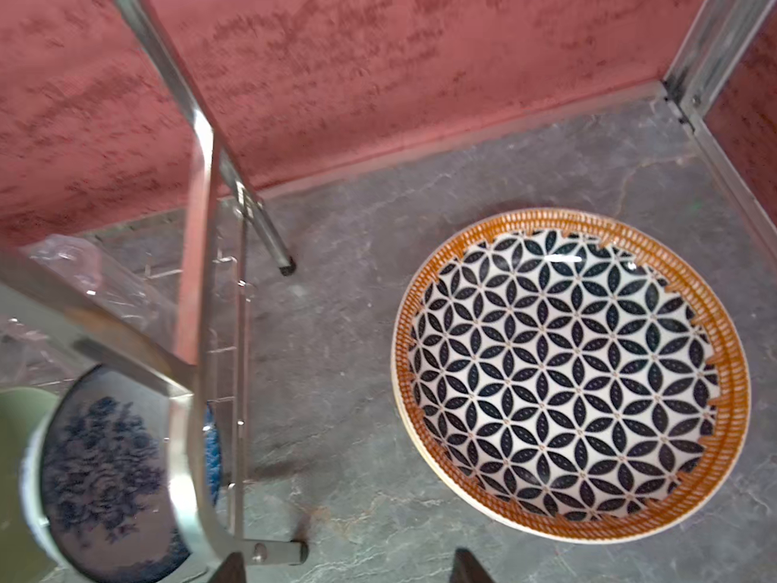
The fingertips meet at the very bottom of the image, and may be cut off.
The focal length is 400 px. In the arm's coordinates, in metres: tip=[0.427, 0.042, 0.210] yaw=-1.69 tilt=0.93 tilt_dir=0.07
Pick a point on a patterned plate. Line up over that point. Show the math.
Patterned plate: at (570, 376)
Going straight down, the gripper lands at: (410, 558)
Gap right in the picture ≈ 0.118 m
Gap up in the picture ≈ 0.105 m
Picture right, in the arm's axes = (cos(yaw), sin(yaw)) = (cos(-1.69), sin(-1.69)) = (-0.119, -0.993)
Picture up, in the arm's axes = (-sin(yaw), cos(yaw)) = (0.993, -0.119)
Move = gap right × picture right + gap up × picture up = 0.118 × (-0.119, -0.993) + 0.105 × (0.993, -0.119) = (0.090, -0.130) m
New position = tip + move = (0.427, 0.042) + (0.090, -0.130) = (0.517, -0.088) m
Length of the move = √(0.090² + (-0.130)²) = 0.158 m
Lined up to begin with (within 0.02 m)? 0.158 ≥ 0.02, so no
